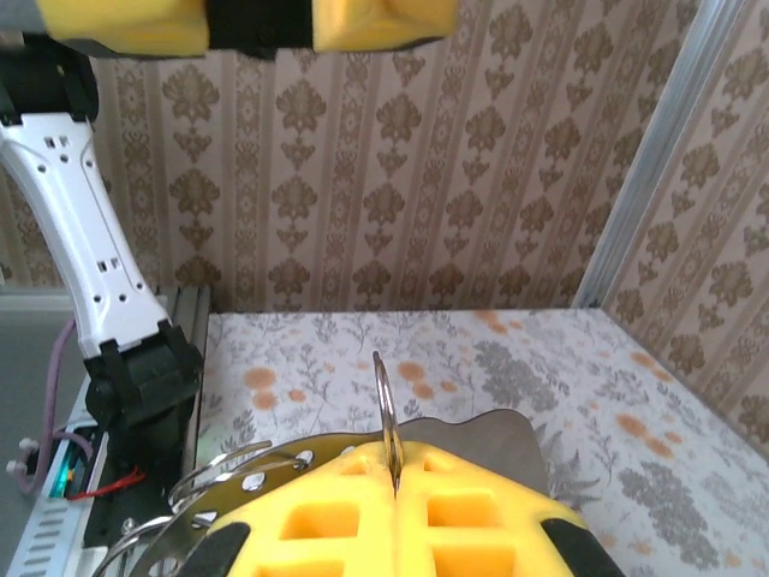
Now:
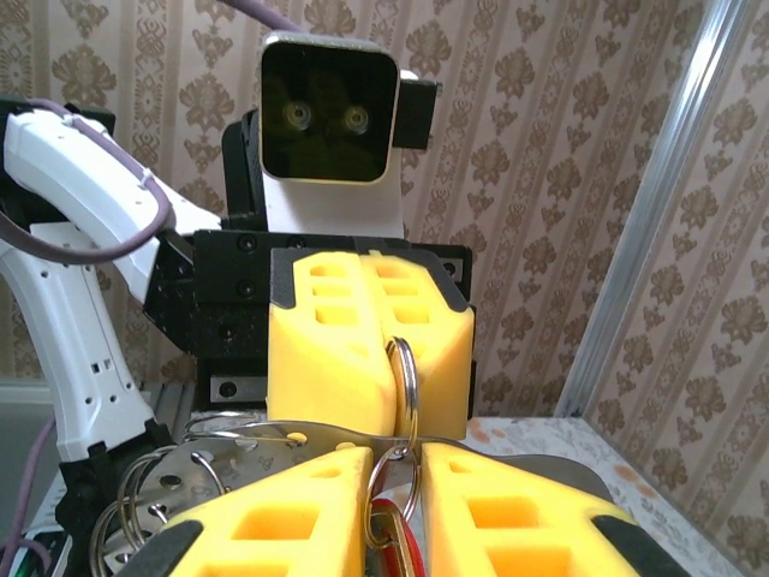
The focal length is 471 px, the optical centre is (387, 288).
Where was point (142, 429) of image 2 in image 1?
[155, 329]
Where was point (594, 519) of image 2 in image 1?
on the gripper
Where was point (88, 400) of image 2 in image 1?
[97, 298]
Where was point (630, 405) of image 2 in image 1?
[650, 294]
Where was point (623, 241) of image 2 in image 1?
[654, 119]
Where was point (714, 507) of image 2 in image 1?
[728, 389]
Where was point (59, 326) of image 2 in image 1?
[56, 225]
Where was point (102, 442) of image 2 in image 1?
[114, 340]
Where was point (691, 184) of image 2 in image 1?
[741, 46]
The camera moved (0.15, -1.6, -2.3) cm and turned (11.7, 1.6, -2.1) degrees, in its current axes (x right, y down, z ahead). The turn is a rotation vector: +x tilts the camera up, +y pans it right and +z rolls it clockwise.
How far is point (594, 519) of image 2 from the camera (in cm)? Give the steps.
Same point in image 1: it moves with the camera, so can't triangulate
Depth ~ 6.2 cm
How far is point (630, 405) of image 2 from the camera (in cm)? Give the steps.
Same point in image 1: (650, 294)
Lens distortion: small
Without the rotation = (650, 294) rotated by (-11.7, -1.6, 2.1) degrees = (637, 401)
Disparity in x = 637 - 630 = 7 px, too small to triangulate
Depth ~ 85.3 cm
